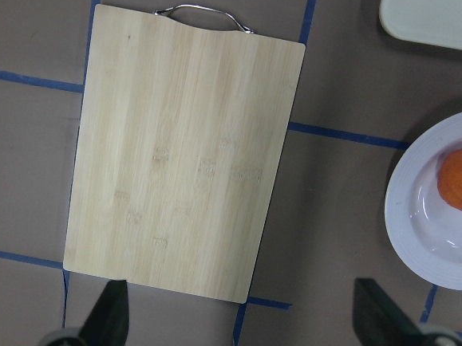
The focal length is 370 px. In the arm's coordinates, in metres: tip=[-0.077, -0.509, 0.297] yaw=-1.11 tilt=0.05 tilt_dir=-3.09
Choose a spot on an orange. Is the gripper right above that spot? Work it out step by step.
Orange: pixel (450, 174)
Where the gripper would land: (225, 165)
Gap right in the picture ≈ 0.247 m
Gap up in the picture ≈ -0.006 m
Picture right, in the arm's axes = (cos(yaw), sin(yaw)) = (cos(-1.11), sin(-1.11)) = (0.445, -0.896)
Picture up, in the arm's axes = (-sin(yaw), cos(yaw)) = (0.896, 0.445)
Move = gap right * picture right + gap up * picture up = 0.247 * (0.445, -0.896) + (-0.006) * (0.896, 0.445) = (0.105, -0.224) m
New position = tip + move = (-0.077, -0.509) + (0.105, -0.224) = (0.028, -0.733) m
Distance to move = sqrt(0.105^2 + (-0.224)^2) = 0.247 m
Lined up (within 0.02 m)? 0.247 >= 0.02, so no
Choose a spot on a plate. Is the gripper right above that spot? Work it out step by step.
Plate: pixel (424, 226)
Where the gripper would land: (225, 165)
Gap right in the picture ≈ 0.243 m
Gap up in the picture ≈ -0.079 m
Picture right, in the arm's axes = (cos(yaw), sin(yaw)) = (cos(-1.11), sin(-1.11)) = (0.445, -0.896)
Picture up, in the arm's axes = (-sin(yaw), cos(yaw)) = (0.896, 0.445)
Move = gap right * picture right + gap up * picture up = 0.243 * (0.445, -0.896) + (-0.079) * (0.896, 0.445) = (0.037, -0.253) m
New position = tip + move = (-0.077, -0.509) + (0.037, -0.253) = (-0.040, -0.762) m
Distance to move = sqrt(0.037^2 + (-0.253)^2) = 0.256 m
Lined up (within 0.02 m)? 0.256 >= 0.02, so no
